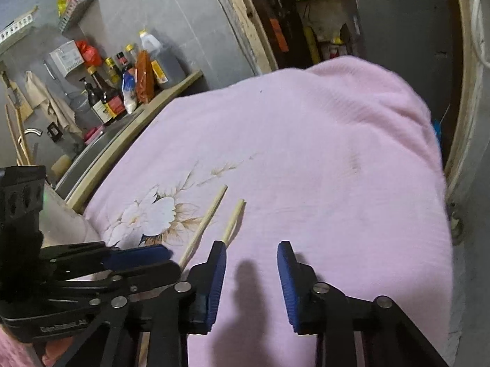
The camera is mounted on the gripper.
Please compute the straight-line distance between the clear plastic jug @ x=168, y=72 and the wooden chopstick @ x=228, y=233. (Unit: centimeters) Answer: 68.8 centimeters
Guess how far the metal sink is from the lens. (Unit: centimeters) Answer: 68.6 centimeters
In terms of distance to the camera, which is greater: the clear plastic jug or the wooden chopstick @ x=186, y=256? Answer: the clear plastic jug
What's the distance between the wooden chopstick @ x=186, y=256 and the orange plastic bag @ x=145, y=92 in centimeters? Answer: 69.5 centimeters
